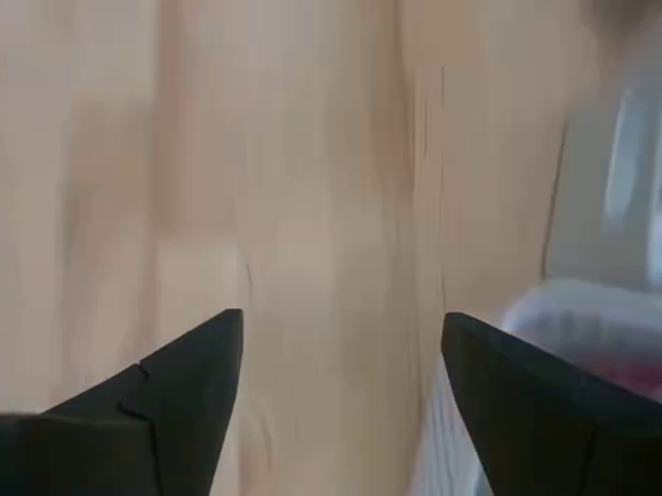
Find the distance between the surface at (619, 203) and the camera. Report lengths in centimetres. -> I'd say 18.3 cm.
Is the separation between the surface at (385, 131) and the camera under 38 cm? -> yes
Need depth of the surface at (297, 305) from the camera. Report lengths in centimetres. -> Looks like 23.3 cm.
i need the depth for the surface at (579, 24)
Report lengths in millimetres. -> 271 mm, roughly.
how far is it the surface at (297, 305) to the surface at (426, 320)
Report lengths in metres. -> The distance is about 0.068 m.
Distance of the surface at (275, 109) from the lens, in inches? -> The surface at (275, 109) sits about 9.8 in away.
